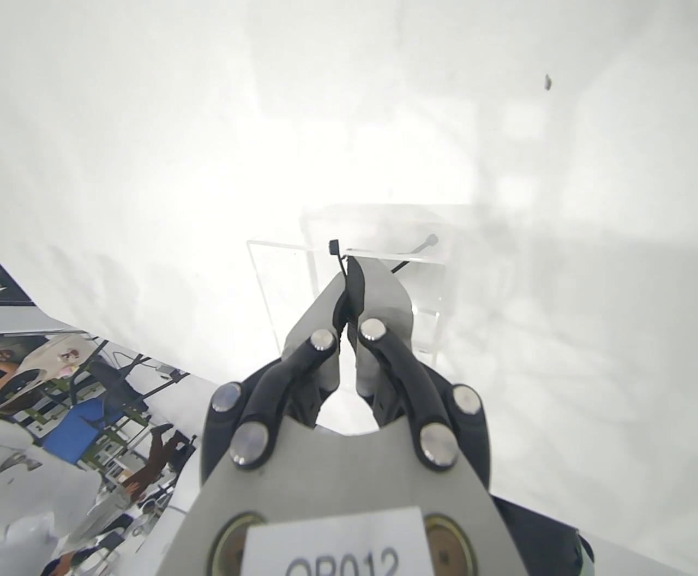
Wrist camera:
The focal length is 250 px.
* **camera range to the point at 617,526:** 172 mm
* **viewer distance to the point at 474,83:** 92 mm
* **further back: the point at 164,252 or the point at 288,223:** the point at 164,252
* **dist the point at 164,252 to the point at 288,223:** 151 mm
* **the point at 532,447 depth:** 171 mm
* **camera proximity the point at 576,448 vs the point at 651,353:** the point at 651,353
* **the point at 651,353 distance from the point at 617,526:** 164 mm
